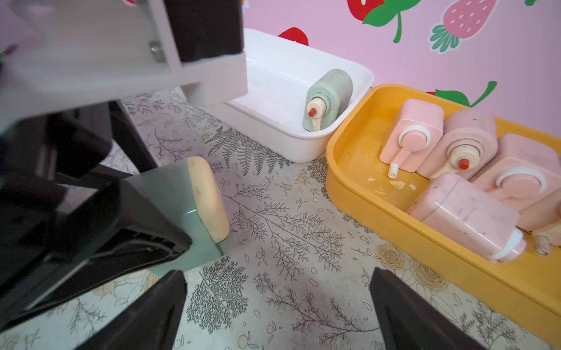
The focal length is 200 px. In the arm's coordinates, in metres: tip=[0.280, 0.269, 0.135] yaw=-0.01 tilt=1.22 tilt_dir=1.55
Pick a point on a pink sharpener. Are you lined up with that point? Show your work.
Pink sharpener: at (417, 127)
Spot straight below the gripper: (275, 325)
Error right in the picture ~ 0.180 m
Error up in the picture ~ 0.185 m
Picture right, in the arm's axes = (cos(yaw), sin(yaw)) = (cos(-0.01), sin(-0.01)) = (1.000, -0.010)
Picture up, in the arm's axes = (-sin(yaw), cos(yaw)) = (0.010, 1.000)
Move = error right * picture right + error up * picture up = 0.180 * (1.000, -0.010) + 0.185 * (0.010, 1.000) = (0.182, 0.183) m
Goal = tip + move = (0.280, 0.269) + (0.182, 0.183) = (0.462, 0.452) m
Length of the move = sqrt(0.182**2 + 0.183**2) = 0.258 m
Lined up (within 0.02 m)? 0.258 >= 0.02, so no
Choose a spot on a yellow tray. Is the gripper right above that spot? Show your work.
Yellow tray: at (489, 282)
Spot straight below the gripper: (275, 325)
Error right in the picture ~ 0.179 m
Error up in the picture ~ 0.023 m
Picture right, in the arm's axes = (cos(yaw), sin(yaw)) = (cos(-0.01), sin(-0.01)) = (1.000, -0.010)
Picture up, in the arm's axes = (-sin(yaw), cos(yaw)) = (0.010, 1.000)
Move = error right * picture right + error up * picture up = 0.179 * (1.000, -0.010) + 0.023 * (0.010, 1.000) = (0.179, 0.021) m
Goal = tip + move = (0.280, 0.269) + (0.179, 0.021) = (0.459, 0.290) m
Length of the move = sqrt(0.179**2 + 0.021**2) = 0.180 m
Lined up (within 0.02 m)? 0.180 >= 0.02, so no
